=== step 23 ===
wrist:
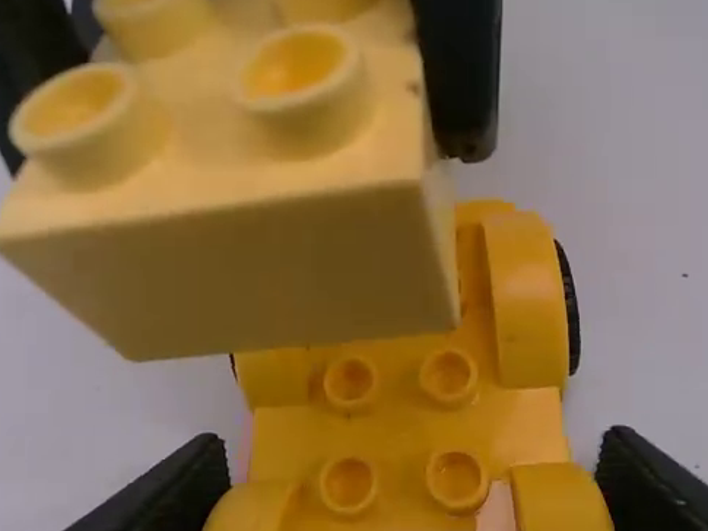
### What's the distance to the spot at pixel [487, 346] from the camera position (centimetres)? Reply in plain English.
Approximately 8.6cm.

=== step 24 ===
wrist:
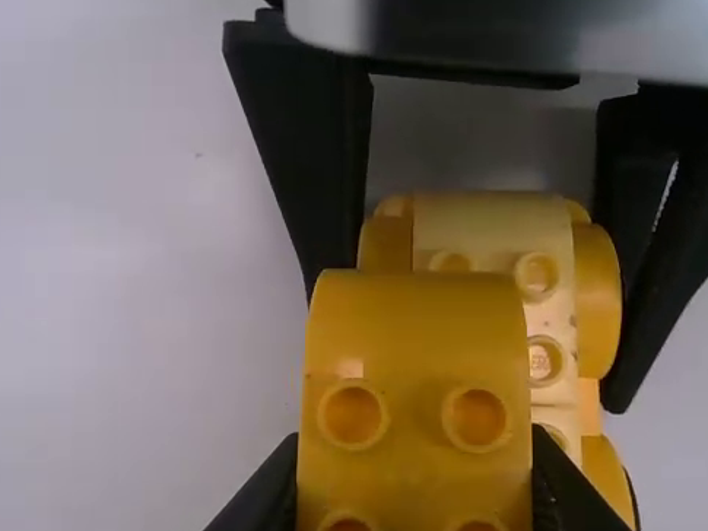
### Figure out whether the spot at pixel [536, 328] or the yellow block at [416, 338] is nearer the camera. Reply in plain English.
Should be the yellow block at [416, 338].

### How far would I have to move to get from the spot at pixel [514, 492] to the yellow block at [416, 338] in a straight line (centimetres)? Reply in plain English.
About 2.4cm apart.

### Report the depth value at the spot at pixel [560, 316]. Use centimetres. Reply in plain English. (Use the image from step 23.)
Close to 7.9cm.

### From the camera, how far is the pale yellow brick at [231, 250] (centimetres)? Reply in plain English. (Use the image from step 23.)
The camera is 4.3cm from the pale yellow brick at [231, 250].

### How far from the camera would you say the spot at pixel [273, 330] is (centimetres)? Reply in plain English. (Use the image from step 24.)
That's 15.1cm.

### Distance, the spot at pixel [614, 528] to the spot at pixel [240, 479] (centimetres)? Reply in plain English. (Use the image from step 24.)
Best guess: 10.3cm.

